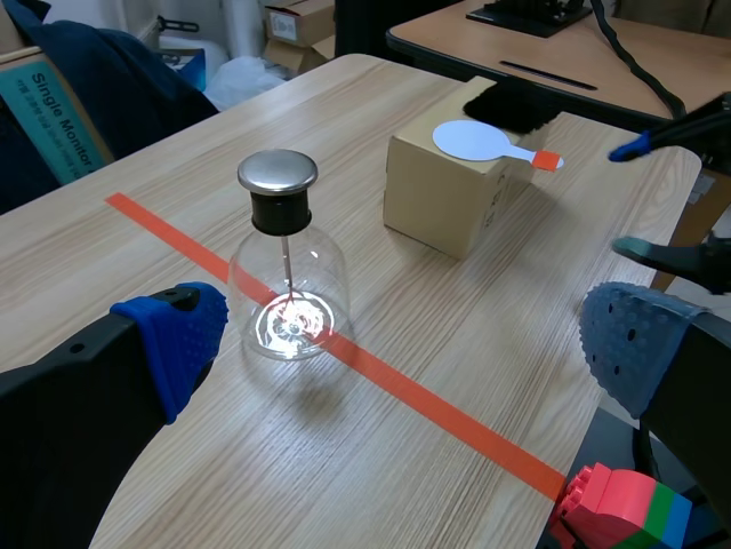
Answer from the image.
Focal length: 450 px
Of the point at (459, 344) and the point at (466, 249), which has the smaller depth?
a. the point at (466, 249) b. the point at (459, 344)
b
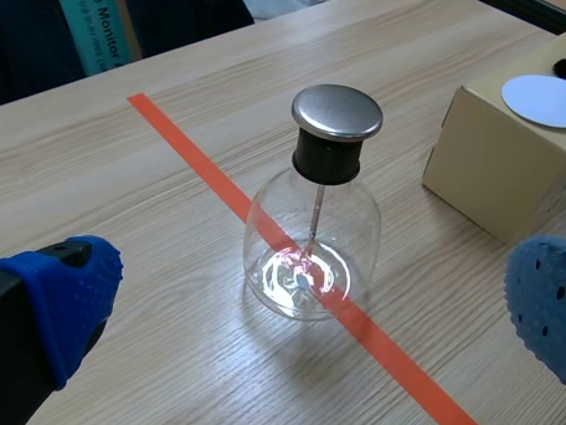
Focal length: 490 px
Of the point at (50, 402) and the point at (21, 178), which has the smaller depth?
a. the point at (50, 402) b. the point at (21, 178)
a
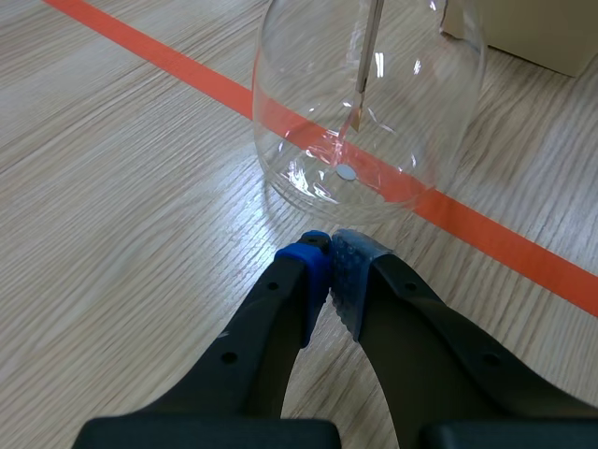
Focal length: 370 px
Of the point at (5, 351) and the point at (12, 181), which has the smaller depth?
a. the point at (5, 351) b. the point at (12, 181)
a
